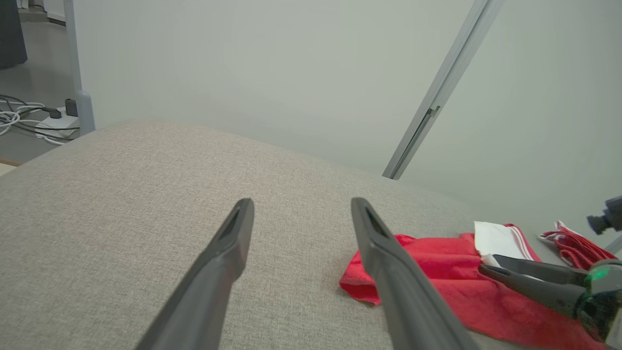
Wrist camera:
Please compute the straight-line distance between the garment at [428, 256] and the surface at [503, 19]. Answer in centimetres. About 68.8cm
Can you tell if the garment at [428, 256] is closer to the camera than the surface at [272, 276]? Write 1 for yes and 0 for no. 0
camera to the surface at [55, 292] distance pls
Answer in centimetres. About 16.3cm
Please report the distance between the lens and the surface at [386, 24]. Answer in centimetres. About 60.6cm
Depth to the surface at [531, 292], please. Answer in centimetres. About 22.0cm
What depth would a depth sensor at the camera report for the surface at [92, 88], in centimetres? About 69.0cm
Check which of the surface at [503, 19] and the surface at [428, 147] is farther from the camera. The surface at [428, 147]
